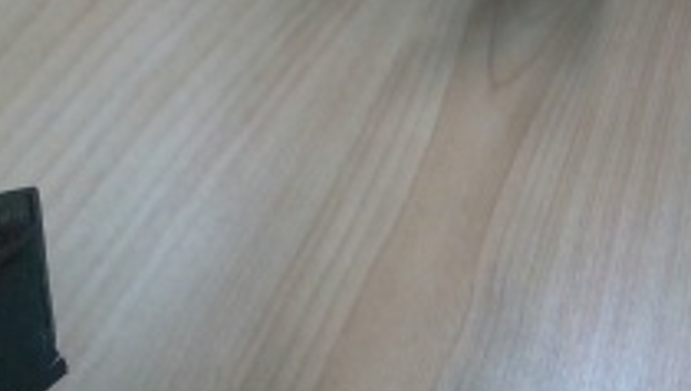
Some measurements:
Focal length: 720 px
is the camera less than 7 centimeters away from the spot at pixel column 255, row 205
No
Give me the depth of the spot at pixel column 636, row 218. A rough figure will do.
17 centimeters or so.
Any idea how far the spot at pixel column 554, row 37 is from the spot at pixel column 636, row 218? A rough figure will do.
Somewhere around 6 centimeters.
The spot at pixel column 666, row 175 — depth? A rough figure will do.
That's 18 centimeters.
I want to know how far the spot at pixel column 666, row 175 is from the spot at pixel column 255, row 205. A rough figure will do.
I get 10 centimeters.
